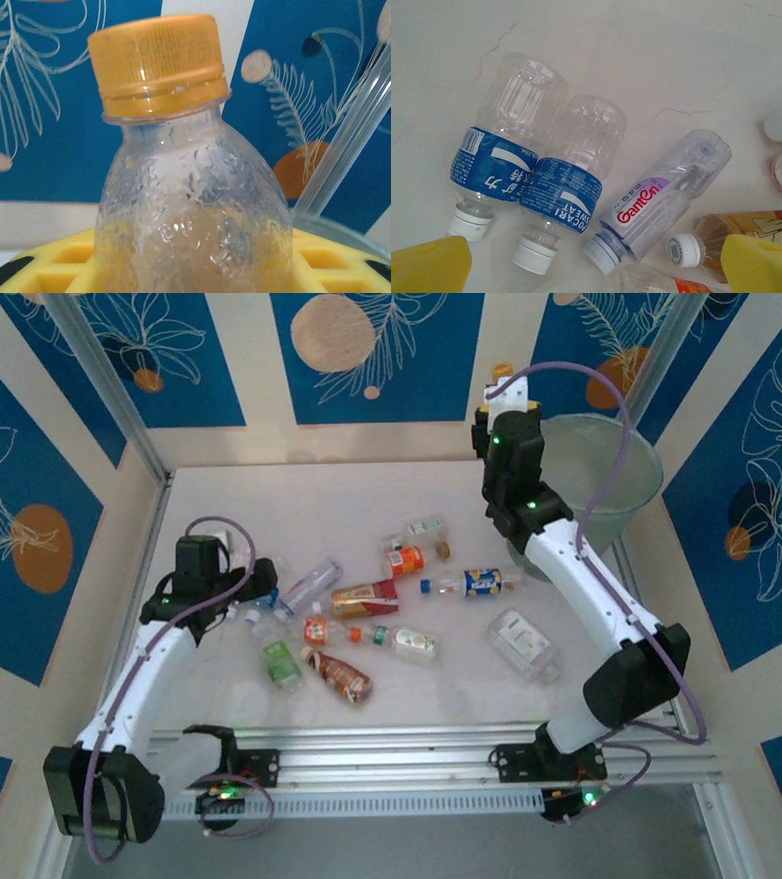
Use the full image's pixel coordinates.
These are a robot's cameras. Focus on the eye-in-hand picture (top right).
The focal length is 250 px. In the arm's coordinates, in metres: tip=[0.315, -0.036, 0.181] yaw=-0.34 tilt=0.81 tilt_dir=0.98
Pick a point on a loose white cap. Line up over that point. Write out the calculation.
Loose white cap: pixel (778, 126)
Spot straight below the gripper: (557, 243)
Gap right in the image ≈ 0.275 m
Gap up in the image ≈ 0.137 m
Image right, in the arm's axes = (cos(yaw), sin(yaw)) = (cos(-0.34), sin(-0.34)) = (0.943, -0.333)
Image up, in the arm's axes = (-sin(yaw), cos(yaw)) = (0.333, 0.943)
Move = gap right * image right + gap up * image up = 0.275 * (0.943, -0.333) + 0.137 * (0.333, 0.943) = (0.305, 0.038) m
Target = tip + move = (0.315, -0.036) + (0.305, 0.038) = (0.620, 0.002) m
Distance to move = sqrt(0.305^2 + 0.038^2) = 0.307 m
Already lined up (within 0.02 m)? 0.307 >= 0.02, so no
